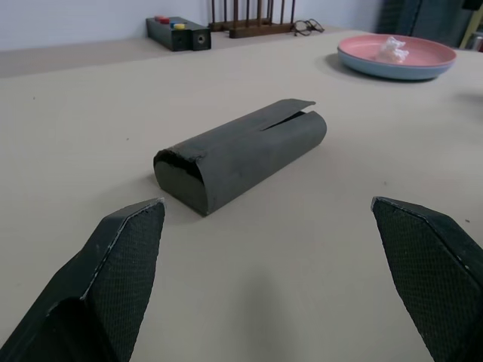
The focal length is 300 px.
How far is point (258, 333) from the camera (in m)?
0.13
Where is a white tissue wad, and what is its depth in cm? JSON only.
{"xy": [389, 53], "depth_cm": 48.3}
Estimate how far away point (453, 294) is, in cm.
6.2
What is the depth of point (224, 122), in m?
0.32
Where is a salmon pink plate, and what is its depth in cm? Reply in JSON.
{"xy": [430, 58], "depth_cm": 52.3}
